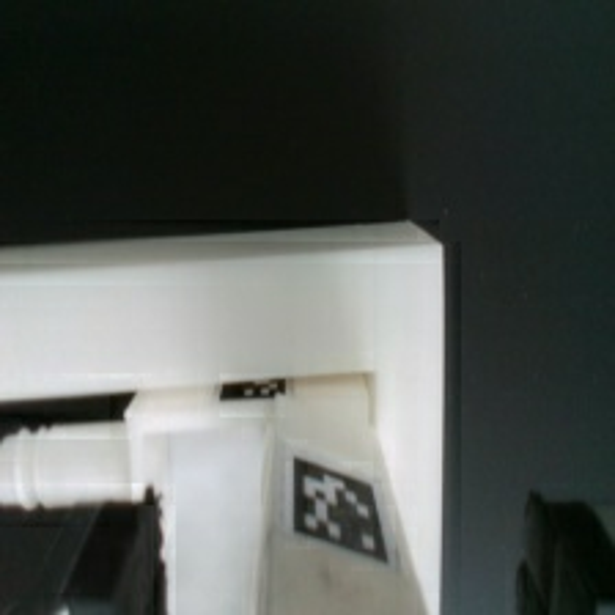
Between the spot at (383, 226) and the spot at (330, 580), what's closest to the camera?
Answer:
The spot at (330, 580) is the nearer one.
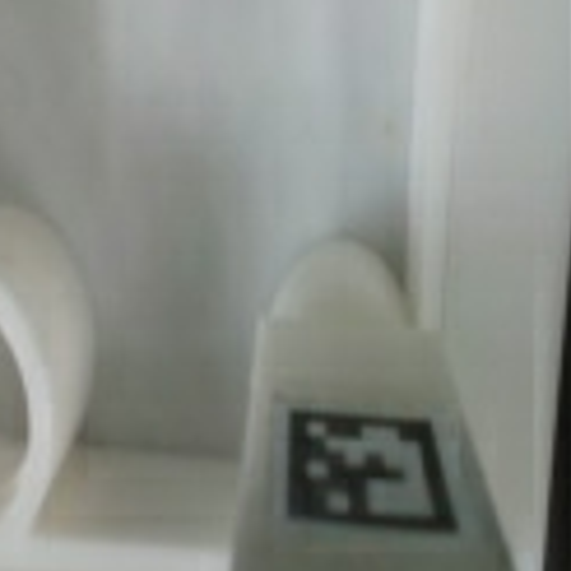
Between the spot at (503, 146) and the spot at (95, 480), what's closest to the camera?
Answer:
The spot at (503, 146) is the nearer one.
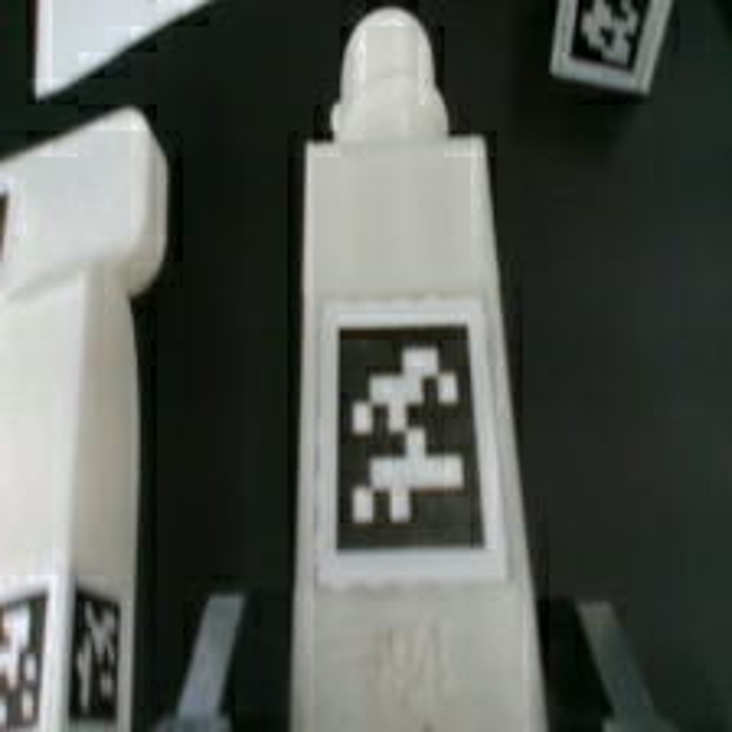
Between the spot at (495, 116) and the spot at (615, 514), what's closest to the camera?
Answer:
The spot at (615, 514) is the nearer one.
